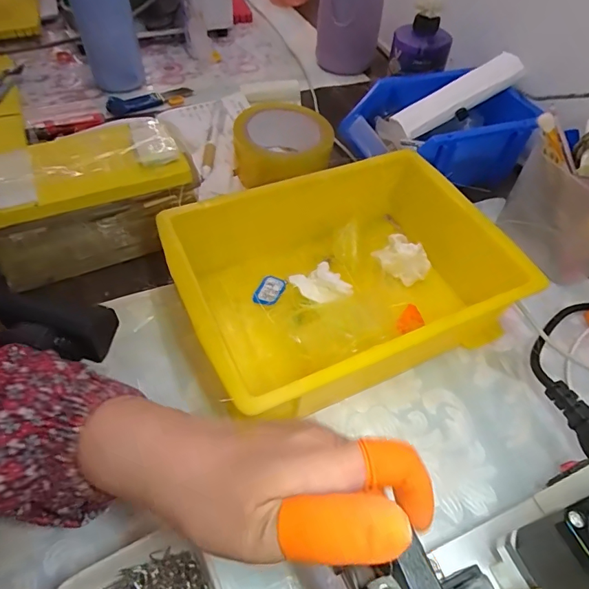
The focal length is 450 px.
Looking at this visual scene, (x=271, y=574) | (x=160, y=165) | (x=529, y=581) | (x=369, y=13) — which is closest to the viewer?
(x=529, y=581)

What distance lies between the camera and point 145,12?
0.655m

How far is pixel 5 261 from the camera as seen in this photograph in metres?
0.346

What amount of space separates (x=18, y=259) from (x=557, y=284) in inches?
18.34

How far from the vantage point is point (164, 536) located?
0.817 feet

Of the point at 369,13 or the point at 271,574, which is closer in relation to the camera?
the point at 271,574

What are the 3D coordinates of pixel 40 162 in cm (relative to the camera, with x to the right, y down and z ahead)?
(-19.5, -10.2, 34.6)

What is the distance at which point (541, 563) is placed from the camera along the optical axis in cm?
21.7

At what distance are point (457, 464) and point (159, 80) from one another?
60.0 centimetres

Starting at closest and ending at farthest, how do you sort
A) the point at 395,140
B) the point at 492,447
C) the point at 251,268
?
the point at 492,447
the point at 251,268
the point at 395,140

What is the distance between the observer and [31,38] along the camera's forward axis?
2.186 ft

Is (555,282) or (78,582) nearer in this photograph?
(78,582)

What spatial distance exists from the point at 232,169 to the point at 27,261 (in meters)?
0.229

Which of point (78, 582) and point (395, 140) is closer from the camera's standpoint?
point (78, 582)

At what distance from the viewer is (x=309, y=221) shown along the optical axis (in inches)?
15.75

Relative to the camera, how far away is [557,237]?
408 millimetres

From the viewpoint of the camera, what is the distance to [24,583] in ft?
0.837

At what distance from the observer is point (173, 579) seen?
25.0 centimetres

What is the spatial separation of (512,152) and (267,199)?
0.281 meters

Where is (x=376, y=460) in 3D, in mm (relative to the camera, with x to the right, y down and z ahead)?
(33, 67, 181)

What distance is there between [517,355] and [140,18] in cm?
67.6

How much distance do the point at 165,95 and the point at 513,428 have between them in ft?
1.854

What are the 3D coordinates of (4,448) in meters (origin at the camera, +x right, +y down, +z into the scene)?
(-0.124, 0.066, 0.192)
